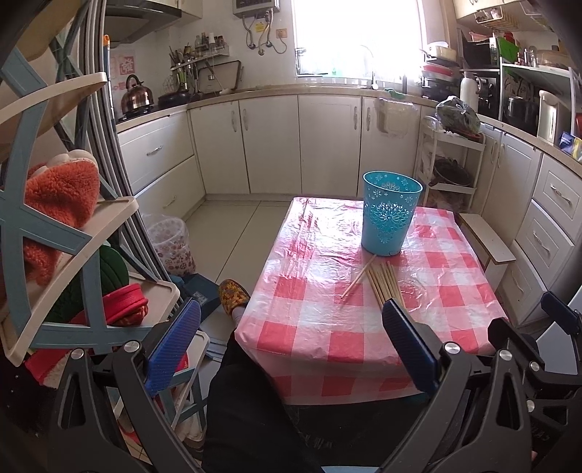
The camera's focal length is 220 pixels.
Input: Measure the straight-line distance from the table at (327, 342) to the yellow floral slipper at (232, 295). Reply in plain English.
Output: Looks like 0.578 m.
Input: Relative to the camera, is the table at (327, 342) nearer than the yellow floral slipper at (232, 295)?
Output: Yes.
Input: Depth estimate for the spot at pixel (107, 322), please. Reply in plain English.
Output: The camera is 0.183 m from the spot at pixel (107, 322).
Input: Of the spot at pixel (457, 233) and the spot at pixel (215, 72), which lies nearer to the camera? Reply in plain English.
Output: The spot at pixel (457, 233), I think.
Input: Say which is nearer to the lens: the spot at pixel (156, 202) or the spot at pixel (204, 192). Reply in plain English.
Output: Closer: the spot at pixel (156, 202)
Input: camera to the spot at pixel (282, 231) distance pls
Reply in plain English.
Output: I'd estimate 0.555 m.
